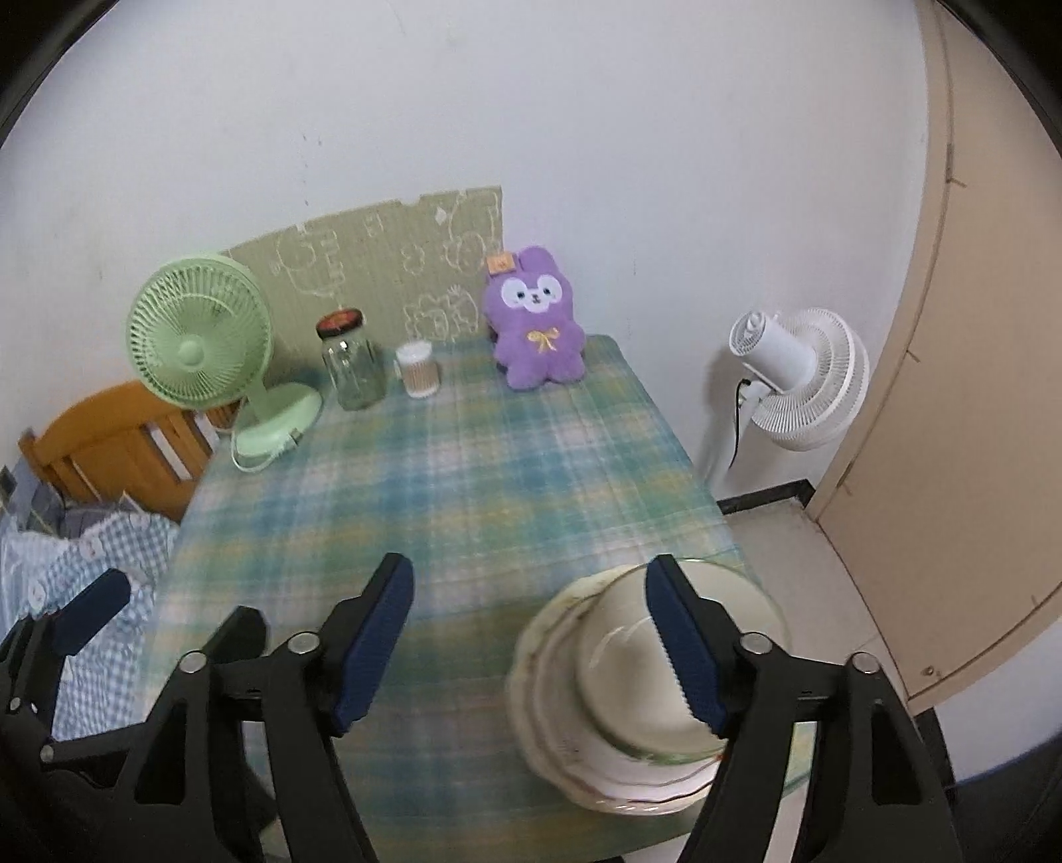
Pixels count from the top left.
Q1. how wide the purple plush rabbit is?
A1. ~121mm.

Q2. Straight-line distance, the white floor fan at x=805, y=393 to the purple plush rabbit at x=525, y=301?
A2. ~514mm.

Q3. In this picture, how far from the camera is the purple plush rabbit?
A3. ~561mm.

